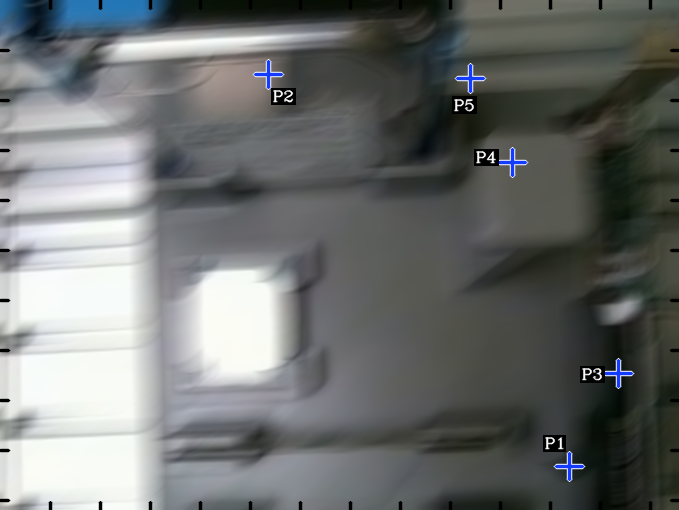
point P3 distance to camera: 22.9cm
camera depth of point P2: 19.3cm
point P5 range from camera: 32.9cm
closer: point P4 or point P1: Point P4
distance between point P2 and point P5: 16.3cm
